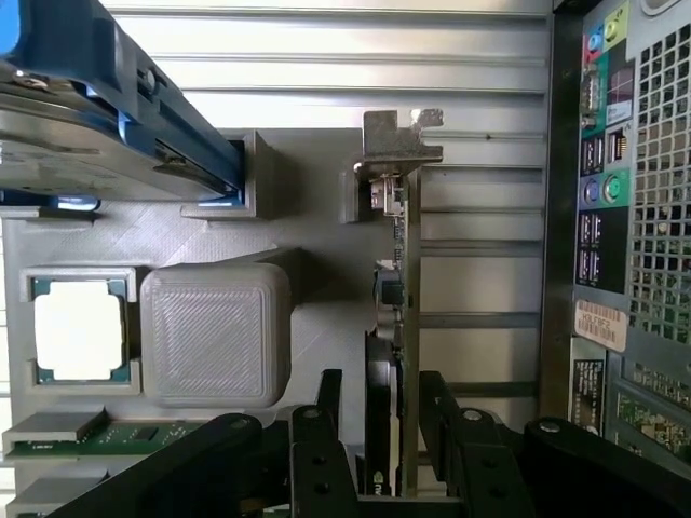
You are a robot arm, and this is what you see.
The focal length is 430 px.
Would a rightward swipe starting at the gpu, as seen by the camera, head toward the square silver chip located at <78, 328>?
no
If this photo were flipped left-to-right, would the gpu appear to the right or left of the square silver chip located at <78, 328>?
left
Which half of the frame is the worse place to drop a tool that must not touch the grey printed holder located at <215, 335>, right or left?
left
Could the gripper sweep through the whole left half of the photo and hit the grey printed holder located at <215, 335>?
yes
